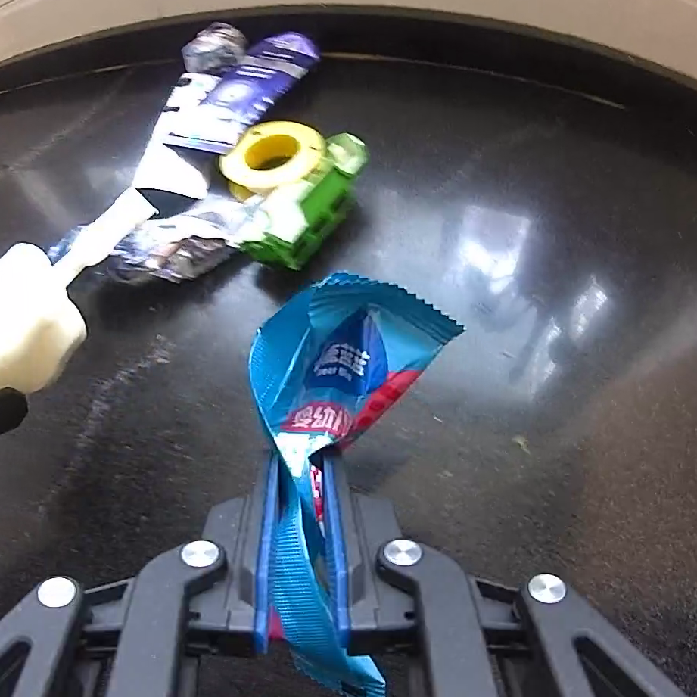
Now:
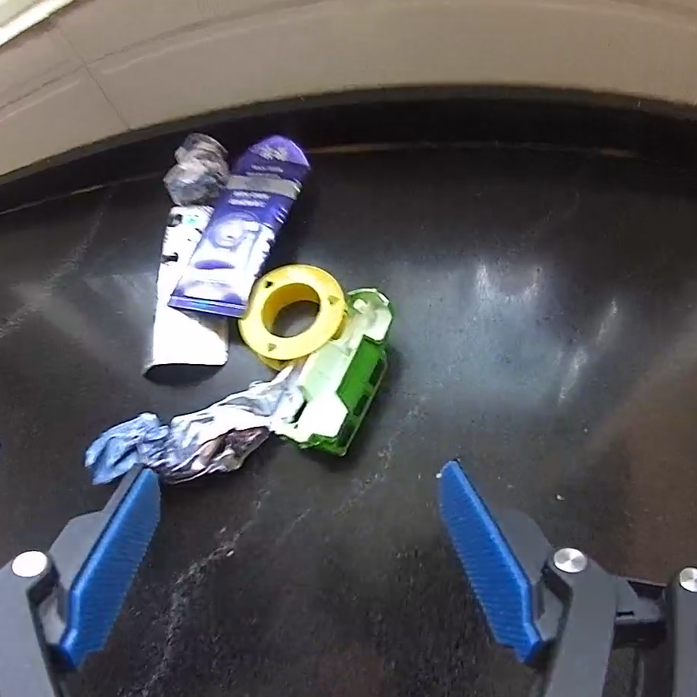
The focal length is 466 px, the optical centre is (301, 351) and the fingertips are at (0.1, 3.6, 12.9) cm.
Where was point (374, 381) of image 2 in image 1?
[336, 209]
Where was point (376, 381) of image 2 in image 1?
[337, 210]
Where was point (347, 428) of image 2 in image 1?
[303, 241]
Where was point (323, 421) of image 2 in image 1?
[279, 229]
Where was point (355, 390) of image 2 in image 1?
[316, 209]
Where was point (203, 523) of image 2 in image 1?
[144, 331]
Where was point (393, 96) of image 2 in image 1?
[403, 15]
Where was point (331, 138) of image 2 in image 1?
[341, 46]
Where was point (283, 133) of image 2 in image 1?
[299, 32]
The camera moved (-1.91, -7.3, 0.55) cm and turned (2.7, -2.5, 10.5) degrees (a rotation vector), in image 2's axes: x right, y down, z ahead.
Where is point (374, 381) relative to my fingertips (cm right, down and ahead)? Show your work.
Same point in image 1: (336, 209)
Lens distortion: small
Without the rotation = (336, 209) rotated by (-2.7, 2.5, -10.5) degrees = (332, 226)
Disparity in y = 226 − 381 = -155 px
Pixels from centre = 226 − 351 = -125 px
Depth = (focal length × move down − pixels from centre × move ahead) ÷ disparity = (466 × (-7.3) − (-125) × 0.55) ÷ (-155) = (-3401.8 − (-68.75)) ÷ (-155) = -3333.05 ÷ (-155) = 21.5 cm
Right of the camera = (x − centre x) × depth ÷ focal length = (374 − 301) × 21.5 ÷ 466 = 3.4 cm
Down from the camera = (y − centre y) × depth ÷ focal length = (381 − 351) × 21.5 ÷ 466 = 1.4 cm
Offset = (right, down, depth) − fingertips = (3.4, 1.4, 21.5) − (0.1, 3.6, 12.9) = (3.3, -2.2, 8.6) cm
Between the fingers? no
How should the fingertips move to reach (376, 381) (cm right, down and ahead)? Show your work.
Same point in image 1: (337, 210)
Lens distortion: small
Without the rotation = (337, 210) rotated by (-2.7, 2.5, -10.5) degrees = (333, 227)
Disparity in y = 227 − 381 = -154 px
Pixels from centre = 227 − 351 = -124 px
Depth = (focal length × move down − pixels from centre × move ahead) ÷ disparity = (466 × (-7.3) − (-124) × 0.55) ÷ (-154) = (-3401.8 − (-68.2)) ÷ (-154) = -3333.6 ÷ (-154) = 21.6 cm
Right of the camera = (x − centre x) × depth ÷ focal length = (376 − 301) × 21.6 ÷ 466 = 3.5 cm
Down from the camera = (y − centre y) × depth ÷ focal length = (381 − 351) × 21.6 ÷ 466 = 1.4 cm
Offset = (right, down, depth) − fingertips = (3.5, 1.4, 21.6) − (0.1, 3.6, 12.9) = (3.4, -2.2, 8.7) cm
Between the fingers? no
